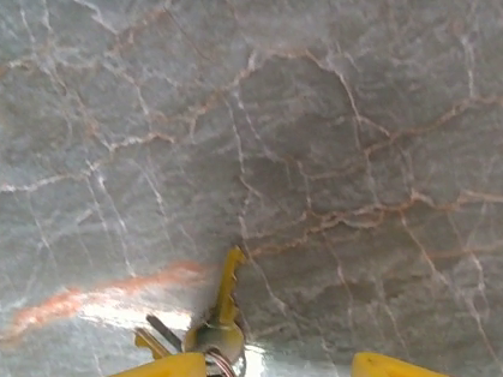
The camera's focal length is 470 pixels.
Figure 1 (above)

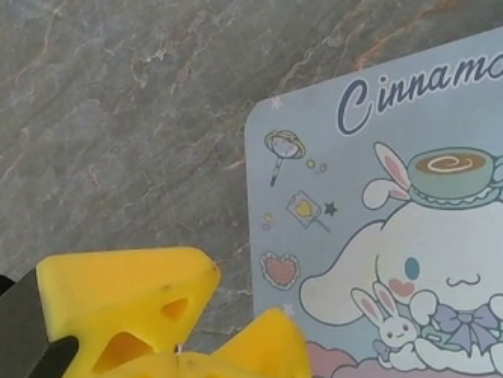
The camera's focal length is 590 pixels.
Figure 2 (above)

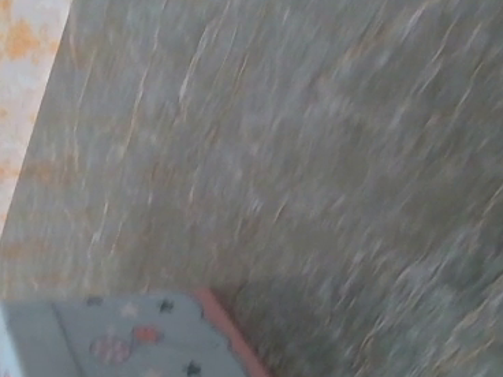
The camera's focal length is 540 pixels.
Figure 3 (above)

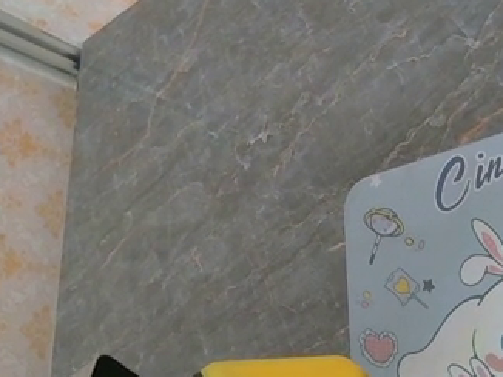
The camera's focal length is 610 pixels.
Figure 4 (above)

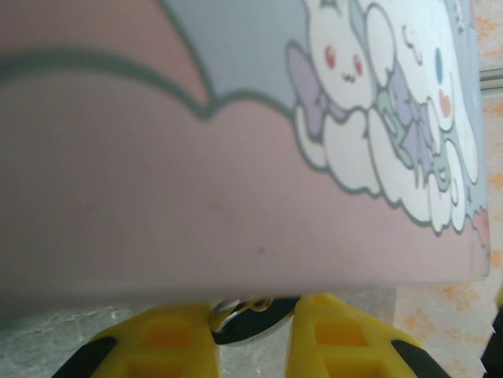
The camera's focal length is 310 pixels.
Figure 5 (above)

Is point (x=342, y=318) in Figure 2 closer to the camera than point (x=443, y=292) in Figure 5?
Yep
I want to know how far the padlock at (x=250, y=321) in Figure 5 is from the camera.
71 mm
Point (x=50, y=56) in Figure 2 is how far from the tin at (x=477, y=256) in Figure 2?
431 mm
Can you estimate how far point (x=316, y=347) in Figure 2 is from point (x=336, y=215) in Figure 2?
53 mm
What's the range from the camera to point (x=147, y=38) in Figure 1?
102 mm
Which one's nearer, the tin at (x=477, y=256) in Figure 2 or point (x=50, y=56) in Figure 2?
The tin at (x=477, y=256) in Figure 2
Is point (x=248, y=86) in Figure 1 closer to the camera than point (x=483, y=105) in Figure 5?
Yep
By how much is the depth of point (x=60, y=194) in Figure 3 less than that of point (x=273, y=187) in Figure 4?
74 mm
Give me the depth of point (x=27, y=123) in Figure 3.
427 mm
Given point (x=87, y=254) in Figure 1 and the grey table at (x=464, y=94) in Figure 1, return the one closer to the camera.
The grey table at (x=464, y=94) in Figure 1
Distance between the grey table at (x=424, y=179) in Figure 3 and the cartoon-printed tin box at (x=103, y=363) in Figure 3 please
102 mm
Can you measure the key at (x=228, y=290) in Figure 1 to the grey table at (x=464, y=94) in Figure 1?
66 mm
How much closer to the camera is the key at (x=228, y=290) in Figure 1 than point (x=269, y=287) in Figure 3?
66 mm
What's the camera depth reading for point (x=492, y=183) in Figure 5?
568 mm
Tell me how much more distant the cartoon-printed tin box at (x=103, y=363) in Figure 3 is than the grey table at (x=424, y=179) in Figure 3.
24 mm
